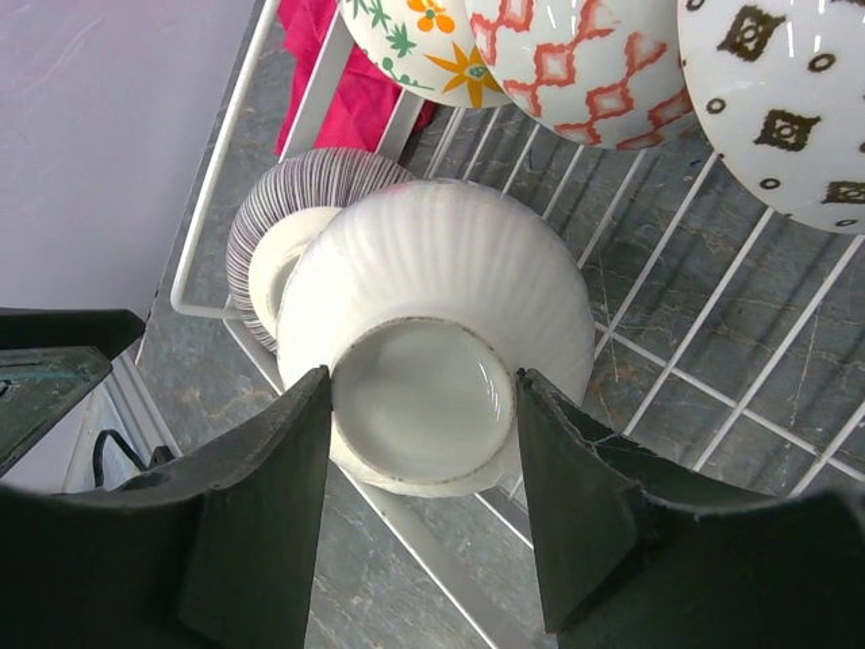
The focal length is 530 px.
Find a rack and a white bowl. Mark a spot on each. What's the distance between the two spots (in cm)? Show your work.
Rack: pixel (493, 625), depth: about 16.0 cm
White bowl: pixel (437, 287), depth: about 14.8 cm
Gap across the image: about 10.4 cm
Depth gap = 16.0 - 14.8 = 1.2 cm
Total distance = sqrt(gap across the image^2 + depth gap^2) = sqrt(10.4^2 + 1.2^2) = 10.5 cm
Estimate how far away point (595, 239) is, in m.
0.261
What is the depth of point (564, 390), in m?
0.162
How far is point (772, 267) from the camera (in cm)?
21.2
